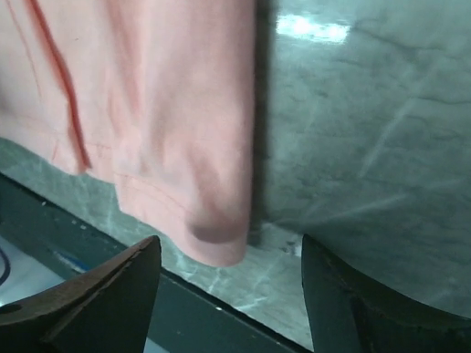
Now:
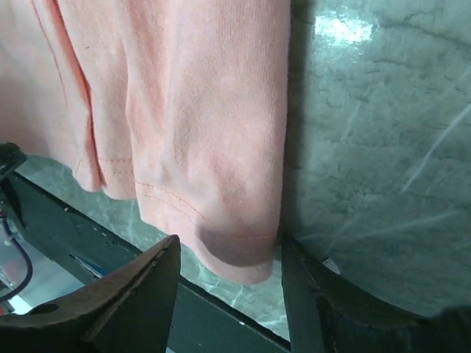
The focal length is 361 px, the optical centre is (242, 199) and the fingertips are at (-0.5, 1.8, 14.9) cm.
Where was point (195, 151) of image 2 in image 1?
[171, 142]
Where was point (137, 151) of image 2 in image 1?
[115, 144]
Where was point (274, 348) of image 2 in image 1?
[250, 332]
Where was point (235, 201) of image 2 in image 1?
[209, 188]
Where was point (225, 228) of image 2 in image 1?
[199, 214]
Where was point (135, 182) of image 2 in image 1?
[114, 173]
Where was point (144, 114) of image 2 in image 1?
[122, 108]
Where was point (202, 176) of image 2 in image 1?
[177, 165]
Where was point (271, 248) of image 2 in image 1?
[243, 232]
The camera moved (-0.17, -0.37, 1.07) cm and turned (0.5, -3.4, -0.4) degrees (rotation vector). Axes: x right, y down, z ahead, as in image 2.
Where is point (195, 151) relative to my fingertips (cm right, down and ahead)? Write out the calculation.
Match in image 1: (171, 142)
Lens distortion: small
With the camera's turn undone = (171, 142) rotated by (-0.5, 3.4, 0.4) degrees = (193, 145)
Shift in y = 145 - 151 = -6 px, too small to triangulate
Depth ~ 13.3 cm
Right of the camera = (x - centre x) * depth / focal length = (195 - 242) * 13.3 / 361 = -1.7 cm
Down from the camera = (y - centre y) * depth / focal length = (151 - 199) * 13.3 / 361 = -1.8 cm
From the fingertips = (right, down, depth) - fingertips = (-1.7, -1.8, 13.3) - (-0.5, 1.8, 14.9) = (-1.2, -3.6, -1.6) cm
Would closing now pinch that exact spot? no
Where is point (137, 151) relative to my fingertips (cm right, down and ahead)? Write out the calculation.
Match in image 1: (115, 144)
Lens distortion: small
With the camera's turn undone = (115, 144) rotated by (-0.5, 3.4, 0.4) degrees = (139, 147)
Shift in y = 147 - 151 = -4 px, too small to triangulate
Depth ~ 16.6 cm
Right of the camera = (x - centre x) * depth / focal length = (137 - 242) * 16.6 / 361 = -4.8 cm
Down from the camera = (y - centre y) * depth / focal length = (151 - 199) * 16.6 / 361 = -2.2 cm
From the fingertips = (right, down, depth) - fingertips = (-4.8, -2.2, 16.6) - (-0.5, 1.8, 14.9) = (-4.3, -4.0, 1.7) cm
Would closing now pinch that exact spot? no
